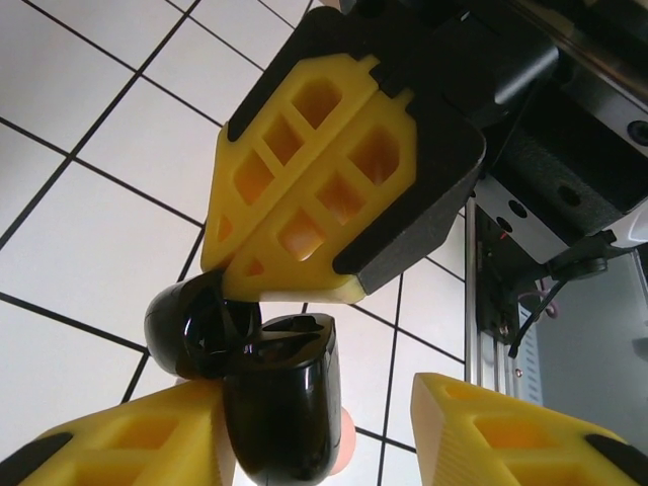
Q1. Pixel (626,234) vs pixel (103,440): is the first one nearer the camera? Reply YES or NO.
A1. NO

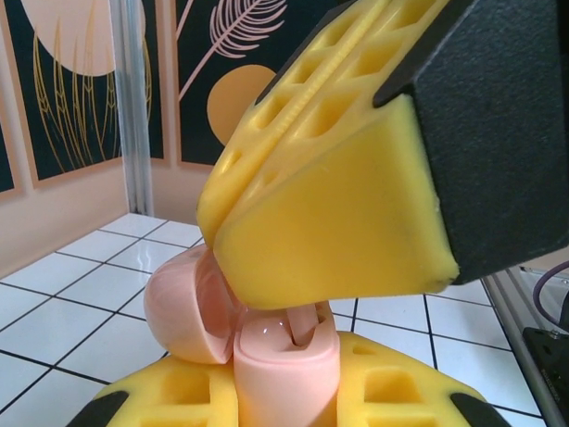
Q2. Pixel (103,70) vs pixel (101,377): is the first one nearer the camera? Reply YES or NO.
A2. NO

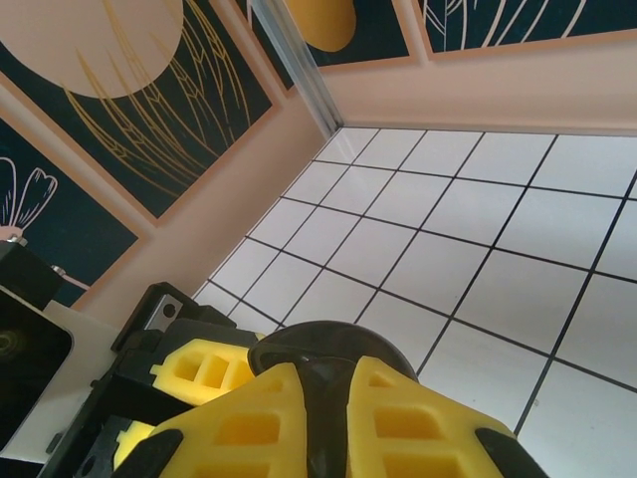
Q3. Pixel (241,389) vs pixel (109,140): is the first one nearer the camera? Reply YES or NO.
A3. YES

